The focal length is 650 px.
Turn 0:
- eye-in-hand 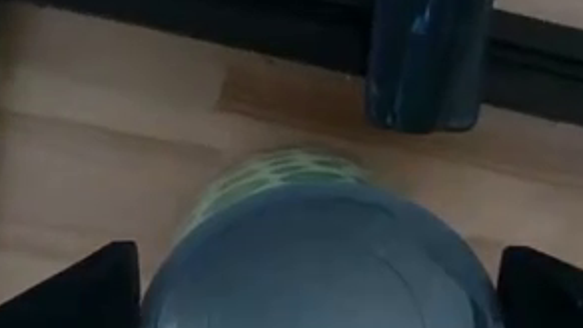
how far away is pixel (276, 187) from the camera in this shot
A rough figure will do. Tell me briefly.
It's about 10cm away.
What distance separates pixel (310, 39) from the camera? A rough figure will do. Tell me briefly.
That's 13cm.
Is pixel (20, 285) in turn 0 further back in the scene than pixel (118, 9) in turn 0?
Yes
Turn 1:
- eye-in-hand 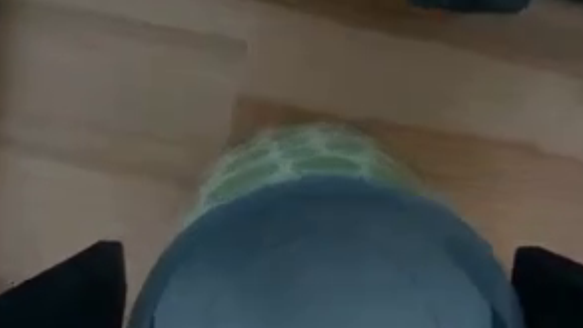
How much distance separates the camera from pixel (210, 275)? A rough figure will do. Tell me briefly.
Roughly 10cm.
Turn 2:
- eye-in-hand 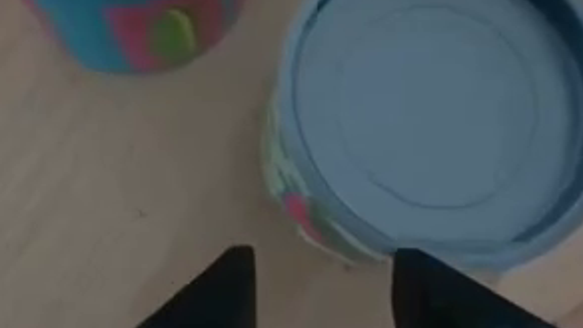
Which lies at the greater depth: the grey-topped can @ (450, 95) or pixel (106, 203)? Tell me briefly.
The farther one is pixel (106, 203).
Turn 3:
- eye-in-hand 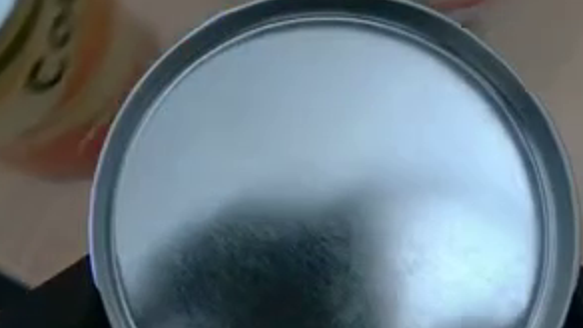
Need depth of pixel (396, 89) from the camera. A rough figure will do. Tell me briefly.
Estimated at 9cm.
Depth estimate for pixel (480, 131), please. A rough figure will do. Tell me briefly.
Its depth is about 9cm.
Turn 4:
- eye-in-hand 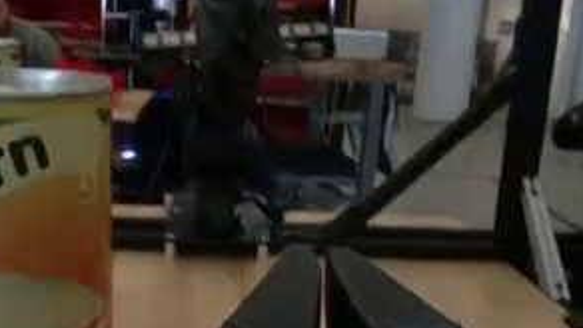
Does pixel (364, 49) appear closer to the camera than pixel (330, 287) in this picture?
No
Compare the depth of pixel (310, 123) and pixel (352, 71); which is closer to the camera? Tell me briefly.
Closer: pixel (352, 71)
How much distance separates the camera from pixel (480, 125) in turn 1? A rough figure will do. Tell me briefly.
Estimated at 15cm.
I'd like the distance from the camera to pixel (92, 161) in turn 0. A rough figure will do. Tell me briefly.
15cm, roughly.
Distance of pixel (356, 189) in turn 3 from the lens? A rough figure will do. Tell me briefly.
Roughly 9cm from the viewpoint.
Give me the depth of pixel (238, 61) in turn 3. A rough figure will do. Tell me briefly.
That's 9cm.
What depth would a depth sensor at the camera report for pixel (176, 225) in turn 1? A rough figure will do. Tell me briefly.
That's 15cm.
